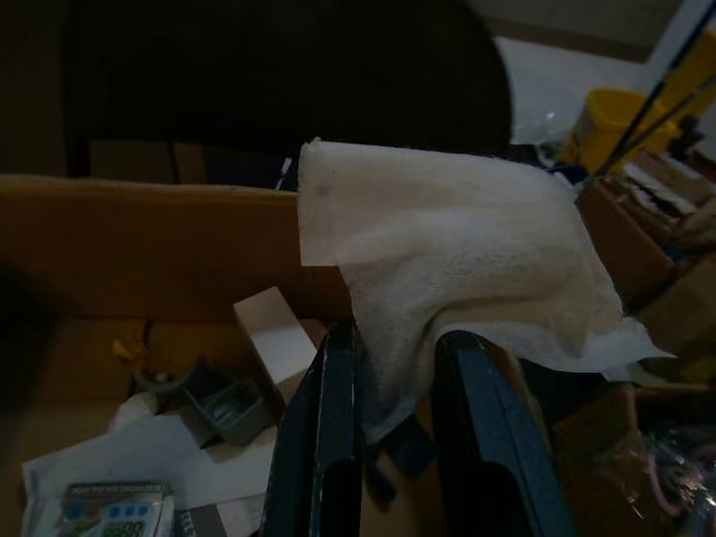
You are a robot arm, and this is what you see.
From where the picture was taken, the point at 403,76 is about 37.5 centimetres away.
distance from the point at 352,63 to the point at 658,171 is roughly 78.6 centimetres
The depth of the point at 658,171 is 88.9 centimetres.
The point at 690,147 and the point at 403,76 sit about 88.0 centimetres from each other.
Relative to the camera, the point at 352,63 sits at a depth of 37.4 centimetres.
